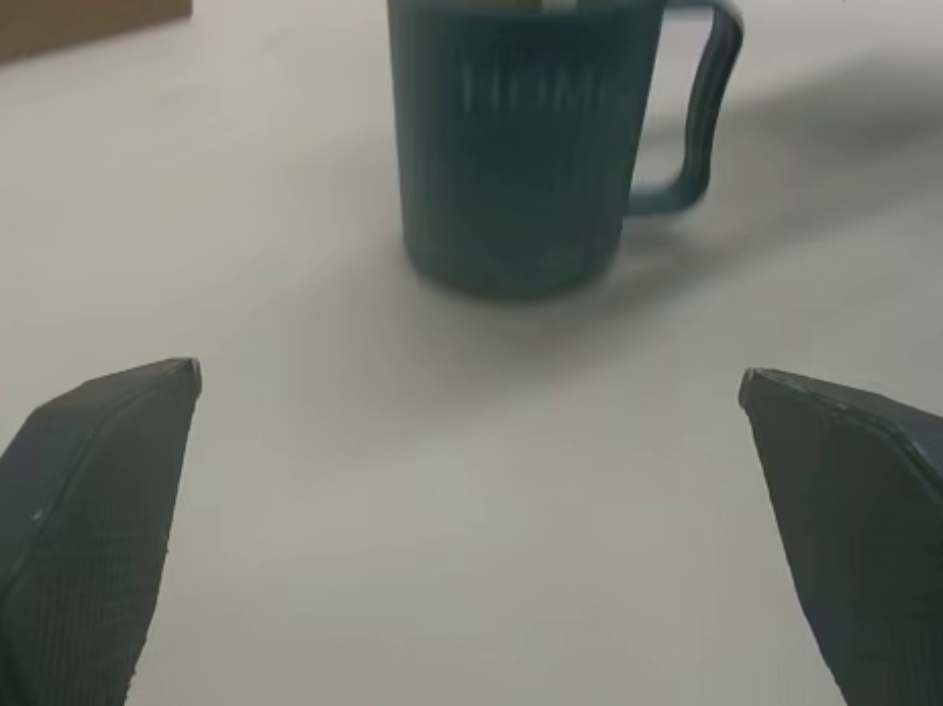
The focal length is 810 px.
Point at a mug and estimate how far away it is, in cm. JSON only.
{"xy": [521, 94], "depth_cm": 20.4}
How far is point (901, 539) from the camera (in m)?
0.07
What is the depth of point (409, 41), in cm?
21.3
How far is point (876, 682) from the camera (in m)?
0.07
